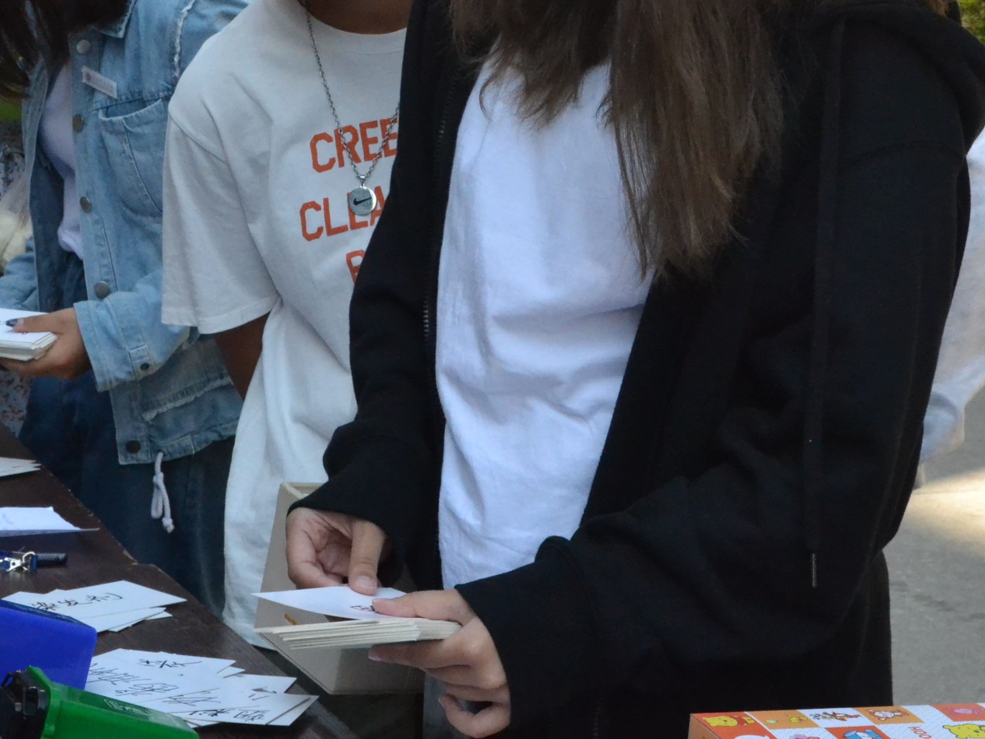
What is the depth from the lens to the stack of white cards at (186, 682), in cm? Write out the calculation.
Opposite edges: (86, 676), (312, 703)
True size parallel to the image plane ~ 21.9 cm
Apparent size = sqrt((312 - 86)**2 + (703 - 676)**2) = 228 px
Focal length ~ 1740 px
Distance = focal length * true size / apparent size = 1740 * 21.9 / 228 = 167.1 cm
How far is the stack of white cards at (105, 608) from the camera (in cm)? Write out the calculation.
Opposite edges: (3, 598), (184, 598)
True size parallel to the image plane ~ 19.8 cm
Apparent size = 184 - 3 = 181 px
Distance = focal length * true size / apparent size = 1740 * 19.8 / 181 = 190.3 cm
